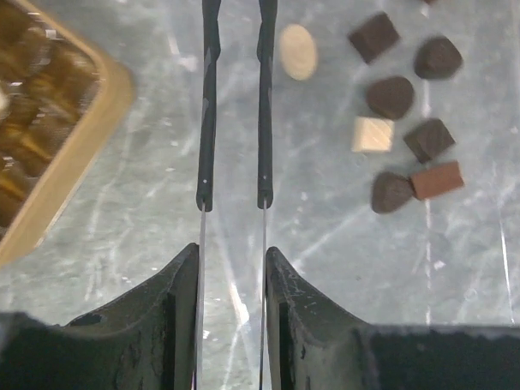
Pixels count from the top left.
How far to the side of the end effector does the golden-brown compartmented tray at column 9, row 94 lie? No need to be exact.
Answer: 151 millimeters left.
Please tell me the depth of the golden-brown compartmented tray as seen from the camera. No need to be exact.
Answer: 238 millimeters.
